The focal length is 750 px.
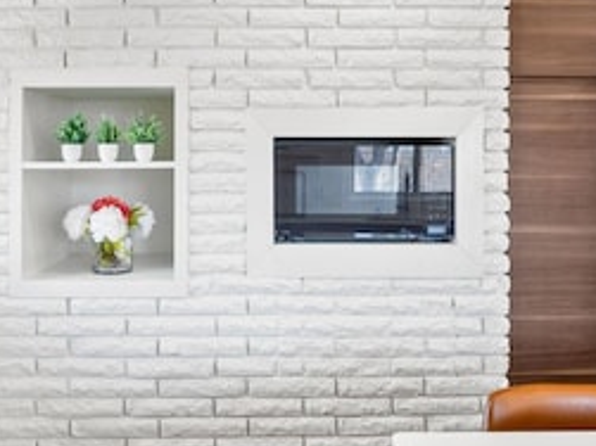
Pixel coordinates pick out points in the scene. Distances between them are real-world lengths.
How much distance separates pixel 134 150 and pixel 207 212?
35 cm

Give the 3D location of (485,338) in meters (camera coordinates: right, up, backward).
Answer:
(0.62, -0.37, -2.58)

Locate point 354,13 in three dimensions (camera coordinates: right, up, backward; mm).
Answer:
(187, 703, -2434)

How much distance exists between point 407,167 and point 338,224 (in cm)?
30

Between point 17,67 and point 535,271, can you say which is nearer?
point 17,67

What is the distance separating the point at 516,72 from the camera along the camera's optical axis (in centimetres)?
292

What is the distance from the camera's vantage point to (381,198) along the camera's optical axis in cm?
253

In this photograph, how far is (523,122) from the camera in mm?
2940

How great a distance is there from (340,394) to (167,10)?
1.40 meters

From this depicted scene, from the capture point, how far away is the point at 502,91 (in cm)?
251

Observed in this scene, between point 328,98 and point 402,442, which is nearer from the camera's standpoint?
point 402,442

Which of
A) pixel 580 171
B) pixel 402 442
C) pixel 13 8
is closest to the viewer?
pixel 402 442

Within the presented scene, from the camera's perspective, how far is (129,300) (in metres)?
2.50

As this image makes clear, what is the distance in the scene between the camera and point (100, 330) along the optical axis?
8.22ft

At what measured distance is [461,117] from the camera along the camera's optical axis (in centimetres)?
249

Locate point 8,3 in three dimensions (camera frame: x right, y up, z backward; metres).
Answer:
(-0.96, 0.73, -2.37)

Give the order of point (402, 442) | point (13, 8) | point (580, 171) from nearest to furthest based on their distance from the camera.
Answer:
1. point (402, 442)
2. point (13, 8)
3. point (580, 171)

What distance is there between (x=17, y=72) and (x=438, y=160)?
1.43 m

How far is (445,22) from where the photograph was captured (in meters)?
2.45

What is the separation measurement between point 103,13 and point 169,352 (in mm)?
1150

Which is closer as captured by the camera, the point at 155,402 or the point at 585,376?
the point at 155,402

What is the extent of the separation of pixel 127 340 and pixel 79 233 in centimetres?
41

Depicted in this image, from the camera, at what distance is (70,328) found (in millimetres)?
2498
